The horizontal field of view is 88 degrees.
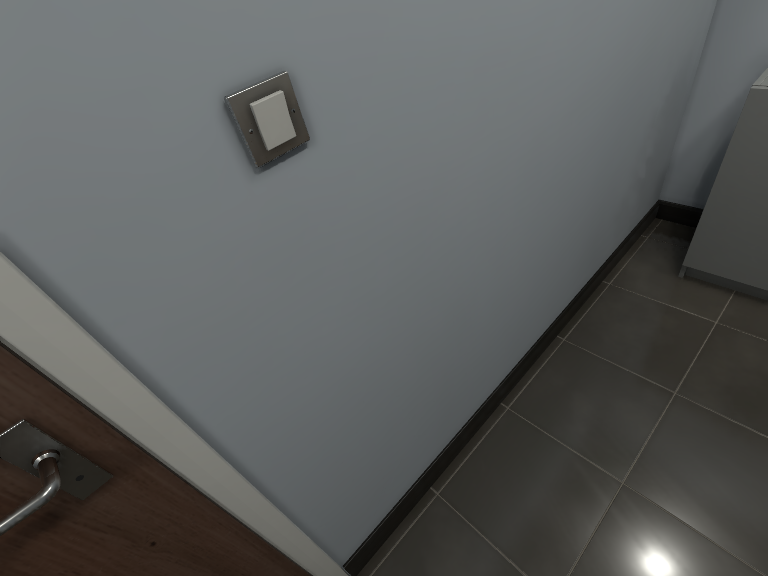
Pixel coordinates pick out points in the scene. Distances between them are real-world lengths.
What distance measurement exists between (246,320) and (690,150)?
6.894ft

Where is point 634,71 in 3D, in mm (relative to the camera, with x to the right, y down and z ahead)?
(753, -651, 1189)

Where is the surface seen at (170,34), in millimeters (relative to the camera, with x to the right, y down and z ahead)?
(-210, -249, 389)

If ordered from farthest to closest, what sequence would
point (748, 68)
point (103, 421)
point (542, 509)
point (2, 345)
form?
1. point (748, 68)
2. point (542, 509)
3. point (103, 421)
4. point (2, 345)

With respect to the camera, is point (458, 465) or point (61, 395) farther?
point (458, 465)

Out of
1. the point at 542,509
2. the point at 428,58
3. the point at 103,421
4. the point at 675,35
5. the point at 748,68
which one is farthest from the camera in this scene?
the point at 748,68

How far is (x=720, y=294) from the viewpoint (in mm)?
1639

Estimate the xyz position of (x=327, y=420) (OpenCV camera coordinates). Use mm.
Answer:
(-116, 271, 809)

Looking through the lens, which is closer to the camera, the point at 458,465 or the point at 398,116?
the point at 398,116

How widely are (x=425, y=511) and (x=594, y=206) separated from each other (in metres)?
1.187

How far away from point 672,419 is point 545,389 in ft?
1.304

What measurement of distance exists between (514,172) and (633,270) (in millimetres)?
1245

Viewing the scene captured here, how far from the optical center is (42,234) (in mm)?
381

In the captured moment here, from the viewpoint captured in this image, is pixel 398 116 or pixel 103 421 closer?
pixel 103 421

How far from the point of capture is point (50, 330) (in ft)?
1.324

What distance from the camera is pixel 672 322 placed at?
159.0cm

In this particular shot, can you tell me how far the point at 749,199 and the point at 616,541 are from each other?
1.227 m

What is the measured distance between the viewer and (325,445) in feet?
2.748

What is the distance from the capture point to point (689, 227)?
1958 millimetres

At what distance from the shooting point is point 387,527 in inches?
47.30

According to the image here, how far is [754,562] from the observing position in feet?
3.364

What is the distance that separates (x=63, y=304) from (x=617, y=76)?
1.370 m

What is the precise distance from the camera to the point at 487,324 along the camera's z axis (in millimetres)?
1165
